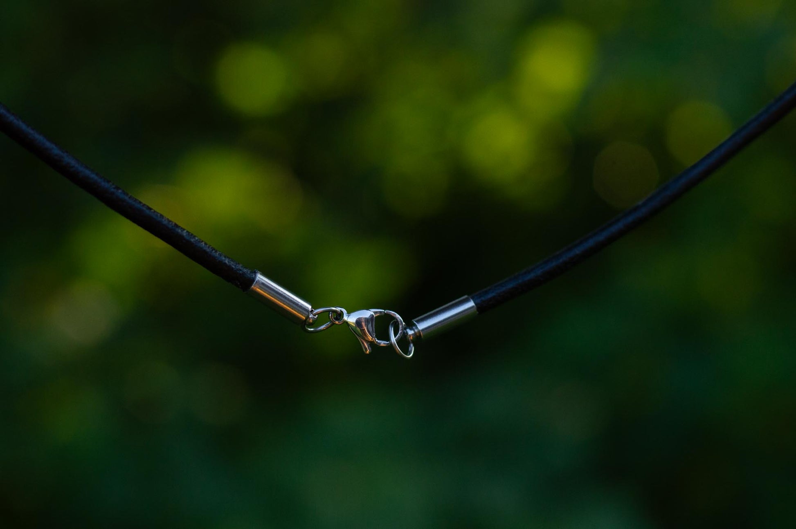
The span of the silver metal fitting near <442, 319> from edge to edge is 0.4 centimeters.
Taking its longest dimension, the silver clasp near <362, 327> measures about 1.8 centimeters.
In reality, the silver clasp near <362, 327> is 0.7 centimeters wide.
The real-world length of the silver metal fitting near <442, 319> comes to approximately 1.2 centimeters.
